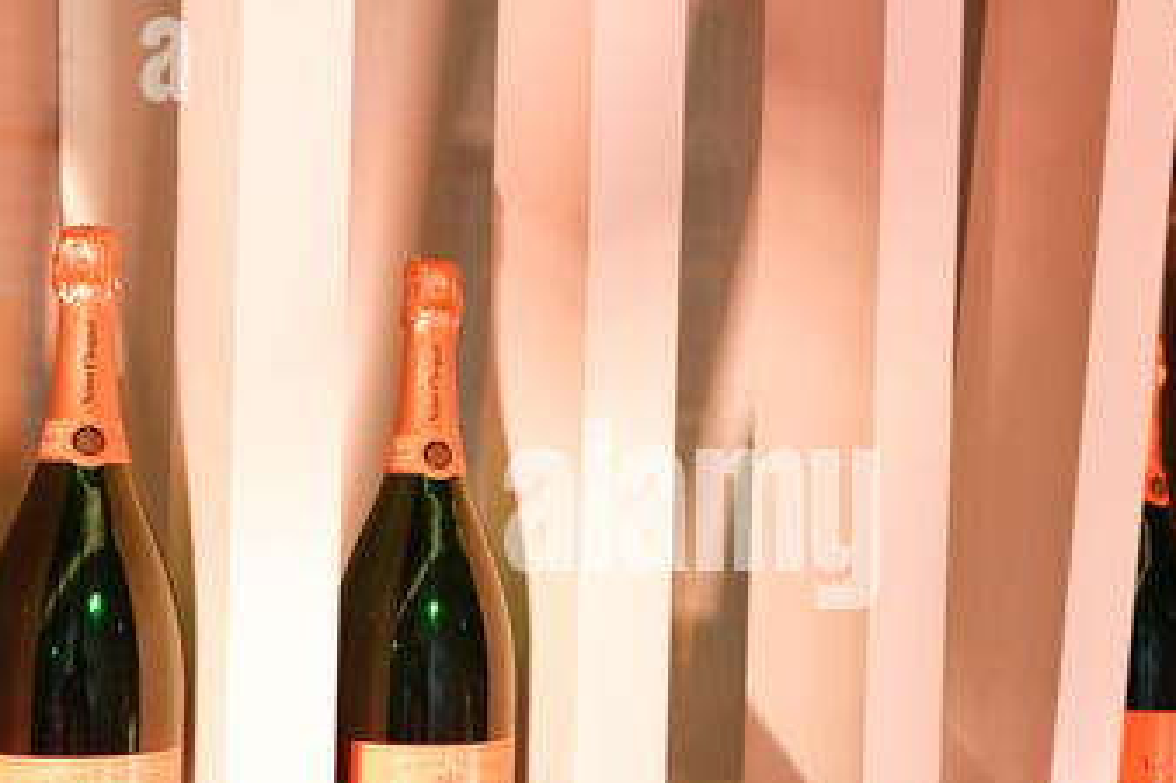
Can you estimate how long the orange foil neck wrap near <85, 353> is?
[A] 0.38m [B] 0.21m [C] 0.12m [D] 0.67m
[C]
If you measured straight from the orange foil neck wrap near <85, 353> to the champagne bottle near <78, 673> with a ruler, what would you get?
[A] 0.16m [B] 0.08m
[A]
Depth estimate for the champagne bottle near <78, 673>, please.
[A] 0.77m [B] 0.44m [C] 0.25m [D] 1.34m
[D]
